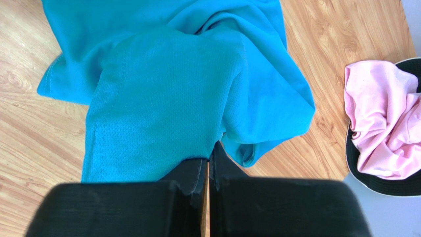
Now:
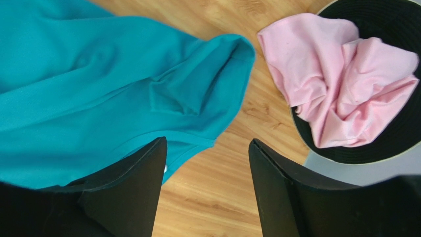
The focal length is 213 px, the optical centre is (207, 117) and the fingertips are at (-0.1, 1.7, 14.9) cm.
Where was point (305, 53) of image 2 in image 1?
[376, 92]
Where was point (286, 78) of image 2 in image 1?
[357, 107]
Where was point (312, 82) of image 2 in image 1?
[375, 116]
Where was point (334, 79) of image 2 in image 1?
[395, 118]
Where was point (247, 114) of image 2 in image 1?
[318, 126]
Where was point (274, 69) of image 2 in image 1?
[349, 97]
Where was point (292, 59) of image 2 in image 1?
[364, 94]
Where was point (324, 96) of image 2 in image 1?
[382, 130]
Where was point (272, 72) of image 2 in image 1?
[345, 99]
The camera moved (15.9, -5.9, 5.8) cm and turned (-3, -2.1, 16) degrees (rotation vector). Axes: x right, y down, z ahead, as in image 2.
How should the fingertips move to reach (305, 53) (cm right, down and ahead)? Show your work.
Same point in image 1: (376, 92)
Lens distortion: small
With the camera's turn undone = (376, 92) rotated by (3, 2.1, -16) degrees = (376, 31)
Parallax in x = 376 − 305 = 71 px
Pixels from centre = 376 − 207 = 169 px
Depth = (focal length × move right − pixels from centre × move ahead) ÷ parallax = (213 × 15.9 − 169 × 5.8) ÷ 71 = (3386.7 − 980.2) ÷ 71 = 2406.5 ÷ 71 = 33.9 cm
Right of the camera ≈ 15.7 cm
Down from the camera ≈ -10.3 cm
Offset = (right, down, depth) − fingertips = (15.7, -10.3, 33.9) − (-0.1, 1.7, 14.9) = (15.8, -12.0, 19.0) cm
If I closed now, would that point be between the fingertips? no
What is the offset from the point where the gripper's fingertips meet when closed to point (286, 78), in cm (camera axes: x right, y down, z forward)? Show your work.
Same point in image 1: (357, 107)
Lens distortion: small
With the camera's turn undone = (357, 107) rotated by (3, 2.1, -16) degrees = (360, 52)
Parallax in x = 360 − 286 = 74 px
Pixels from centre = 360 − 207 = 153 px
Depth = (focal length × move right − pixels from centre × move ahead) ÷ parallax = (213 × 15.9 − 153 × 5.8) ÷ 74 = (3386.7 − 887.4) ÷ 74 = 2499.3 ÷ 74 = 33.8 cm
Right of the camera = (x − centre x) × depth ÷ focal length = (286 − 207) × 33.8 ÷ 213 = 12.5 cm
Down from the camera = (y − centre y) × depth ÷ focal length = (78 − 117) × 33.8 ÷ 213 = -6.2 cm
Offset = (right, down, depth) − fingertips = (12.5, -6.2, 33.8) − (-0.1, 1.7, 14.9) = (12.6, -7.9, 18.9) cm
If I closed now, would that point be between the fingertips? no
